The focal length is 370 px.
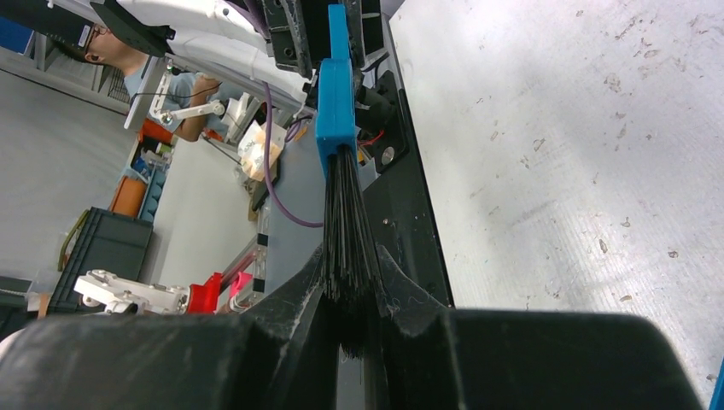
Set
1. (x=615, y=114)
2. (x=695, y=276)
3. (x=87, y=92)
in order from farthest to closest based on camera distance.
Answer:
(x=87, y=92), (x=615, y=114), (x=695, y=276)

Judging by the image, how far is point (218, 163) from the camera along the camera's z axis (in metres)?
3.12

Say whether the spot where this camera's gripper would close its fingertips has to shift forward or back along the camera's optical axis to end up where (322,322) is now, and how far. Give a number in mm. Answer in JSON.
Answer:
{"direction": "back", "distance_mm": 73}

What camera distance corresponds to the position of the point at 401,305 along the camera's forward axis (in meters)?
0.08

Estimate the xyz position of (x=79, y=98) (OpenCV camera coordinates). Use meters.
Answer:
(-2.180, -0.825, 2.855)

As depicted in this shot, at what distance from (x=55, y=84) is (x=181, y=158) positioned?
100.2 centimetres

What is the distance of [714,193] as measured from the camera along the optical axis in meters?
0.25

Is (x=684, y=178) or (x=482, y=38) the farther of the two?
(x=482, y=38)

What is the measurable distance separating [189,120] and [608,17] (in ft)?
4.78

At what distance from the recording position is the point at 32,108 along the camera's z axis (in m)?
2.71

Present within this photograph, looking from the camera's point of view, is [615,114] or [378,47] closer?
[378,47]

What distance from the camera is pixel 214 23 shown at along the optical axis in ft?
1.38

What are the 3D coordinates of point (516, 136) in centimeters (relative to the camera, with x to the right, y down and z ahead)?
(16.9, -7.3, 39.6)

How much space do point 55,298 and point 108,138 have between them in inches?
53.55

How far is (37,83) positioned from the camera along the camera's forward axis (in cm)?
272.5

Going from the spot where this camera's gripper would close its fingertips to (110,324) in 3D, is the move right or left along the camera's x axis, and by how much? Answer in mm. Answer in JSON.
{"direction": "left", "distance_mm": 20}

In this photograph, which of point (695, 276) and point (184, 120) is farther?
point (184, 120)

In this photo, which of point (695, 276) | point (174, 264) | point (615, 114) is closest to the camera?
point (695, 276)

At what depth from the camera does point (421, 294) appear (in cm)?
8.9

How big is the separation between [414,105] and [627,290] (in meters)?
0.39

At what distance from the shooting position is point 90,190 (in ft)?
8.82

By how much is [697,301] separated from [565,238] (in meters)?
0.10

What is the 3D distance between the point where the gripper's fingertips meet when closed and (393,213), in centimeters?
38.5

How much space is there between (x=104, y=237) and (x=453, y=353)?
9.290ft

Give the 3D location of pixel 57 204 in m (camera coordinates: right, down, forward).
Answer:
(-2.090, 0.001, 2.535)

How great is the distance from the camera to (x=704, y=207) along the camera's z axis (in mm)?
247

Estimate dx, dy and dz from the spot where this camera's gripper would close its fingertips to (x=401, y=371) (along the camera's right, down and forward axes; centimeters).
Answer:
(0.9, 0.5, -9.9)
